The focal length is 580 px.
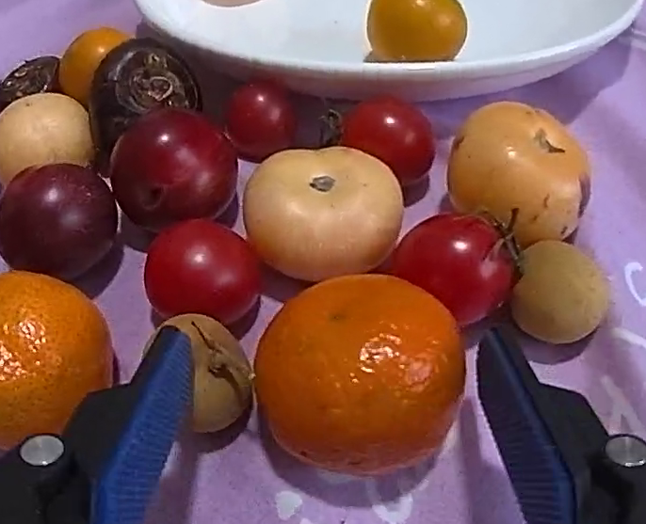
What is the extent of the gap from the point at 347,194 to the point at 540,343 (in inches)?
2.61

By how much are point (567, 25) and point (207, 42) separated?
16.5 cm

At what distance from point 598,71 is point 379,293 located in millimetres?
170

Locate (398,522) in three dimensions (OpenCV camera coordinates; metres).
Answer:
(0.017, 0.061, 0.124)

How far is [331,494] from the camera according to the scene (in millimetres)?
129

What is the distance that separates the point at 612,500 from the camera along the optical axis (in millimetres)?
68

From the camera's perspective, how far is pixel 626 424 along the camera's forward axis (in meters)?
0.127

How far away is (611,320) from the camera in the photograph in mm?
145

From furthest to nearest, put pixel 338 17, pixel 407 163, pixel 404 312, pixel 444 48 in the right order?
pixel 338 17 > pixel 444 48 > pixel 407 163 > pixel 404 312

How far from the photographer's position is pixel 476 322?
14.5 centimetres

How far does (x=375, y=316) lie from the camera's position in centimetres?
11.4

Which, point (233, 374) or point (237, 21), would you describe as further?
point (237, 21)

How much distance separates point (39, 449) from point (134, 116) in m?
0.142

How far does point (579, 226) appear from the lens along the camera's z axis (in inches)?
6.65

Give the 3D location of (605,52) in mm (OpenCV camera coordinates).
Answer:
(129, -93, 228)

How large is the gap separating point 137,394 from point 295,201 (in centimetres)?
7.6

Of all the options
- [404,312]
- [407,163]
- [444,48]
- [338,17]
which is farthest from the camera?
[338,17]

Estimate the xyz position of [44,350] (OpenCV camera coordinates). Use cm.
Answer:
(-6.3, 2.2, 12.0)

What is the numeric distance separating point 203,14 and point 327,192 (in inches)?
6.53

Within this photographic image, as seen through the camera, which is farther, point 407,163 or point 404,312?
point 407,163

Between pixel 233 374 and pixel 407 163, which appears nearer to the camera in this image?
pixel 233 374

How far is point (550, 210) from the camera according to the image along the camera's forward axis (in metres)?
0.146

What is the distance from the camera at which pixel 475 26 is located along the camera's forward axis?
245 mm
